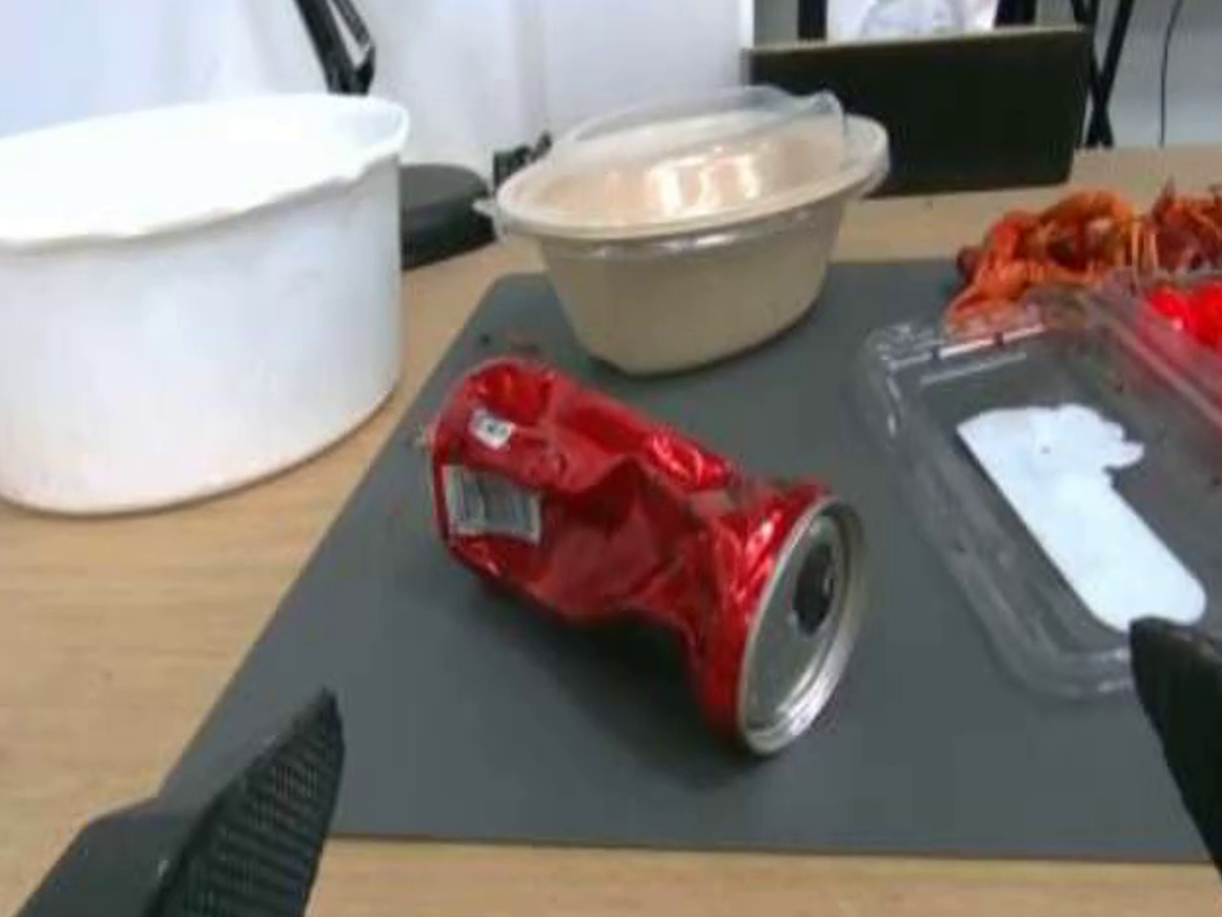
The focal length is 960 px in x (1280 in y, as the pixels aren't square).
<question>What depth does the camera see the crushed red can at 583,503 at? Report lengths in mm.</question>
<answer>259 millimetres</answer>
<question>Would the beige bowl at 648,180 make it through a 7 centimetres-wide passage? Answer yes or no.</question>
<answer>no</answer>
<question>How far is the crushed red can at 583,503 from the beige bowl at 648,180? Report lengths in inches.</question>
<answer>8.8 inches</answer>
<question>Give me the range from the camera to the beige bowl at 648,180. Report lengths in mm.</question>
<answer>443 millimetres</answer>
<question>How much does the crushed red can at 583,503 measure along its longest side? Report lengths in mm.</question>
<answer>133 millimetres</answer>
